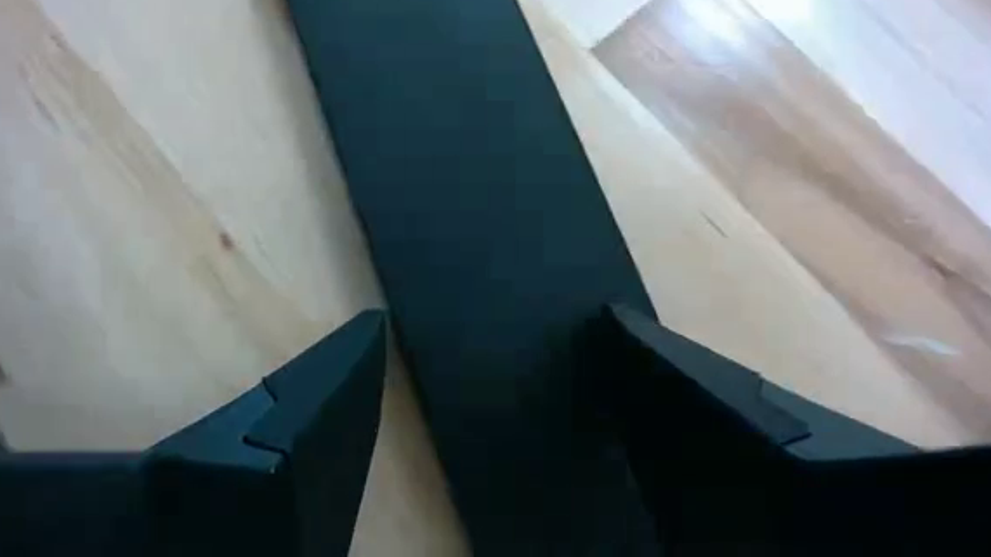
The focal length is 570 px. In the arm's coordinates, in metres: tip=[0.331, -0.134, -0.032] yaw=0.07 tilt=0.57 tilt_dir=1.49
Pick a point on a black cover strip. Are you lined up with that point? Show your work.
Black cover strip: at (504, 262)
Spot straight below the gripper: (515, 337)
Offset right in the picture: about -0.003 m
Offset up in the picture: about 0.013 m
Picture right, in the arm's axes = (cos(yaw), sin(yaw)) = (cos(0.07), sin(0.07)) = (0.998, 0.070)
Picture up, in the arm's axes = (-sin(yaw), cos(yaw)) = (-0.070, 0.998)
Move = offset right * picture right + offset up * picture up = -0.003 * (0.998, 0.070) + 0.013 * (-0.070, 0.998) = (-0.004, 0.013) m
Target = tip + move = (0.331, -0.134) + (-0.004, 0.013) = (0.327, -0.121) m
Distance to move = sqrt((-0.004)^2 + 0.013^2) = 0.014 m
Lined up (within 0.02 m)? 0.014 < 0.02, so yes
